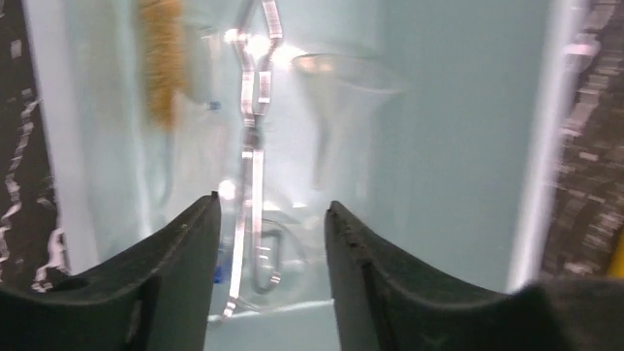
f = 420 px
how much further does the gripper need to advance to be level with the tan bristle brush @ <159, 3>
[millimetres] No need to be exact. 149 millimetres along the approach axis.
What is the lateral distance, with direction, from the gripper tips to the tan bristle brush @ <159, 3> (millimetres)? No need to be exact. Approximately 69 millimetres left.
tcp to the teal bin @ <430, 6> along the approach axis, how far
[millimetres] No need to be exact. The teal bin @ <430, 6> is 147 millimetres ahead.
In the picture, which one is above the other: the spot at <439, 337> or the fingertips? In the picture, the fingertips are above the spot at <439, 337>.
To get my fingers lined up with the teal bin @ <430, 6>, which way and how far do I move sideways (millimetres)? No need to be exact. Best guess: 95 millimetres right.
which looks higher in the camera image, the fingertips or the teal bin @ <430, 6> In the camera image, the teal bin @ <430, 6> appears higher than the fingertips.
